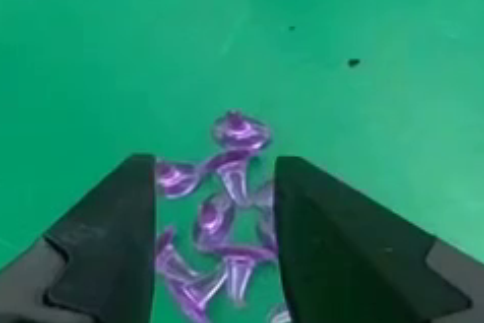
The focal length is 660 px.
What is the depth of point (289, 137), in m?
0.27
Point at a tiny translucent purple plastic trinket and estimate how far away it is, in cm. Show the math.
Position in the image: (240, 131)
Opposite edges: (214, 122), (264, 144)
Span in pixels = √((264 − 214)² + (144 − 122)²) = 55 px
Physical span ≈ 2.3 cm
Distance = focal length × physical span / span in pixels = 660 × 2.3 / 55 = 27.6 cm
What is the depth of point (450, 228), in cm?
23.2
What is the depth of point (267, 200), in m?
0.26
